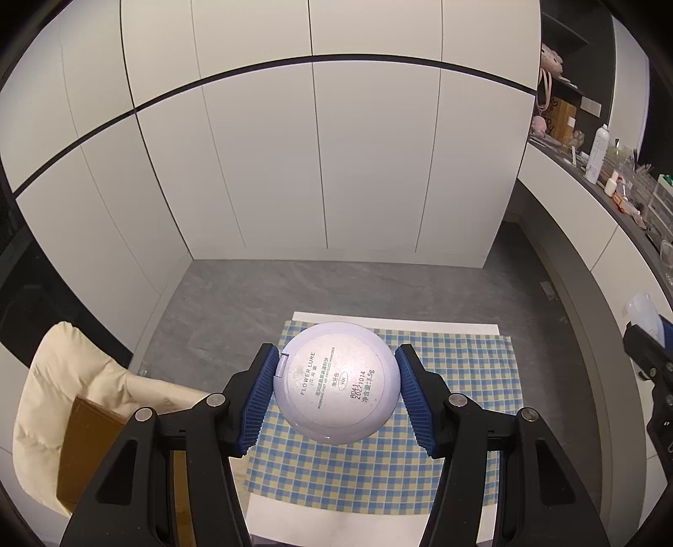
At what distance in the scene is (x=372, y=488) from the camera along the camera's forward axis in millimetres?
370

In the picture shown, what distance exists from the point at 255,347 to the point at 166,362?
486 millimetres

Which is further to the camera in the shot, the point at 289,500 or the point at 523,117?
the point at 523,117

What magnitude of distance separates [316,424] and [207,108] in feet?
3.920

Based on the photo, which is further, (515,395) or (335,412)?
(515,395)

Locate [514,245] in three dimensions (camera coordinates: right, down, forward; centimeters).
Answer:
(124.8, -27.6, 147.8)

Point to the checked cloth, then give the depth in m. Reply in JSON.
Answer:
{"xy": [379, 476], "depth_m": 0.387}

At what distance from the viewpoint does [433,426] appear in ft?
0.211

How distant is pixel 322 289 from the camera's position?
4.246 feet

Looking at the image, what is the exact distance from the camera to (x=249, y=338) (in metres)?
1.116

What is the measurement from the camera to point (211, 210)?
121.8cm

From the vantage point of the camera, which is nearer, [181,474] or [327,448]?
[181,474]

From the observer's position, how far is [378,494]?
1.186ft

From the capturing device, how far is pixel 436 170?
963 millimetres

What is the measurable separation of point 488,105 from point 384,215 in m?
0.708

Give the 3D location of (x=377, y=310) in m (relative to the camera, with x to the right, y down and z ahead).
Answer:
(0.195, 0.117, 1.192)

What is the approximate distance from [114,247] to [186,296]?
0.539 metres

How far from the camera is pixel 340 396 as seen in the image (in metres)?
0.099
